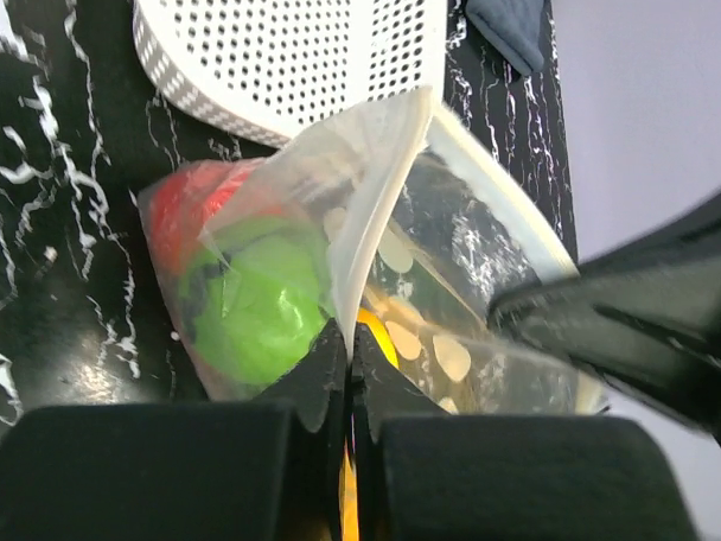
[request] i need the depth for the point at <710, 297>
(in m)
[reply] 0.146
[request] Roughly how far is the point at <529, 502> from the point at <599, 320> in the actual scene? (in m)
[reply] 0.146
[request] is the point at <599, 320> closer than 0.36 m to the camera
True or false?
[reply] true
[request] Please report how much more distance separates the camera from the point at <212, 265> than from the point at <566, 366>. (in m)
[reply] 0.049
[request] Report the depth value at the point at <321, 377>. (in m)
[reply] 0.099
